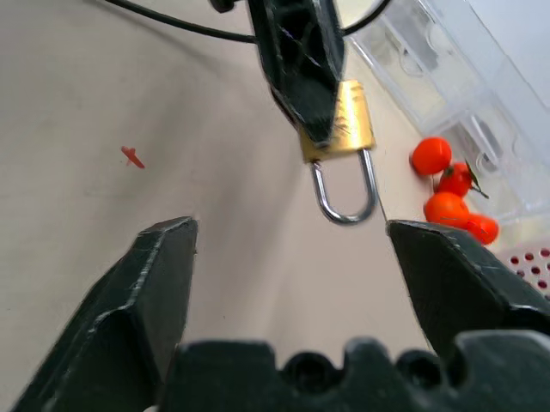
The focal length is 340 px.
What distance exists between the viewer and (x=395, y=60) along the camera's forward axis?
400mm

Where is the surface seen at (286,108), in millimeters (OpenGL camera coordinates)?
(5, 34, -119)

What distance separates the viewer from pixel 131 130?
19.4 centimetres

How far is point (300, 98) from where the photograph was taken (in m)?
0.111

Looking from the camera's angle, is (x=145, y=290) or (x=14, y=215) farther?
(x=14, y=215)

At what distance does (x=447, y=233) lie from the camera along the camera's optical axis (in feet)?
0.249

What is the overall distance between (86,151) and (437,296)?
171 mm

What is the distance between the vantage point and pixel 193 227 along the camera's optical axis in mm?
105

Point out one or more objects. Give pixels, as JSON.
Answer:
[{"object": "silvery shackle", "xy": [346, 190]}]

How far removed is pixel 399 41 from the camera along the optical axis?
1.279 ft

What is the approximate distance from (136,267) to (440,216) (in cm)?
33.7

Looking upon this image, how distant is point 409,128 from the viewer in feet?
1.362

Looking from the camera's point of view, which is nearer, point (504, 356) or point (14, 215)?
point (504, 356)

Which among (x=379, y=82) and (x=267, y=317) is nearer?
(x=267, y=317)

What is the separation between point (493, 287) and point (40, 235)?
6.46 inches

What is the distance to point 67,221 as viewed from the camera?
155 millimetres

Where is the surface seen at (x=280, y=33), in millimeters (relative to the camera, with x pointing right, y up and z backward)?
(3, 55, -108)

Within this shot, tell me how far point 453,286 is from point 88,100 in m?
0.195
